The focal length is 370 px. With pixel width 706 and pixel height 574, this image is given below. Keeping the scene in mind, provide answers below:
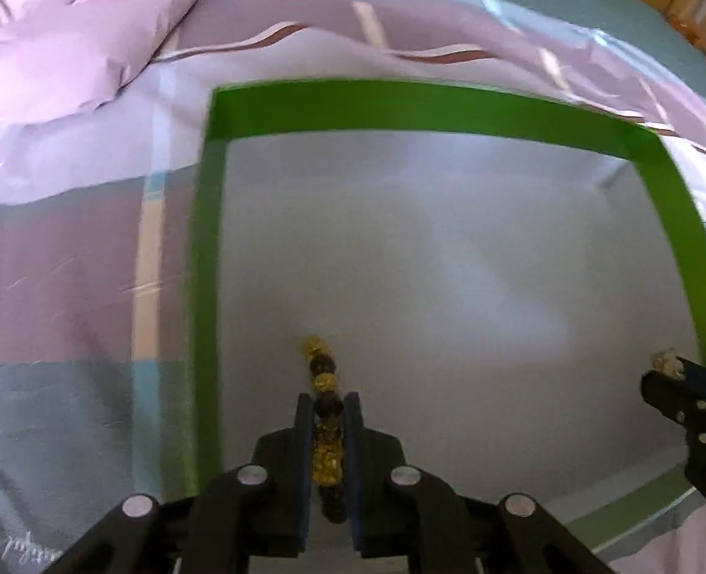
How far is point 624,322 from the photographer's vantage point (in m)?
0.195

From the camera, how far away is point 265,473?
7.2 cm

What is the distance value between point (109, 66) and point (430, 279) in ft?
0.920

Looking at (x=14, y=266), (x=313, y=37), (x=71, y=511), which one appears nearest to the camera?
(x=71, y=511)

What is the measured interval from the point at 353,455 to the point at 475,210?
0.561 ft

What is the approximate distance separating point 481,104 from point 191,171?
0.174 metres

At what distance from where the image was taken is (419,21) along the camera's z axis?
306 millimetres

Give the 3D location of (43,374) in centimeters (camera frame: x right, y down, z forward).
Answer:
(-17.5, 4.7, 15.3)

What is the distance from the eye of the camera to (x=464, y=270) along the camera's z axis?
19.7cm

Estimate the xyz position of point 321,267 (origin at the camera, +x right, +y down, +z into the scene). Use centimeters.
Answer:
(-1.6, -1.0, 18.9)

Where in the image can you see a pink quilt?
(42,27)

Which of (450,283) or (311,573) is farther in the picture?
(450,283)

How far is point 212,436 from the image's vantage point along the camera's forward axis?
0.113m

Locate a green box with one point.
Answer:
(690,226)

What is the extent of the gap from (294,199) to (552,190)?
173 millimetres

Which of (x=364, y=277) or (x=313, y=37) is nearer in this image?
(x=364, y=277)

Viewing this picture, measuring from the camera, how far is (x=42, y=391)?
14.9 cm

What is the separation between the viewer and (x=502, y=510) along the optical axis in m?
0.060

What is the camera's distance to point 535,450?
0.536ft
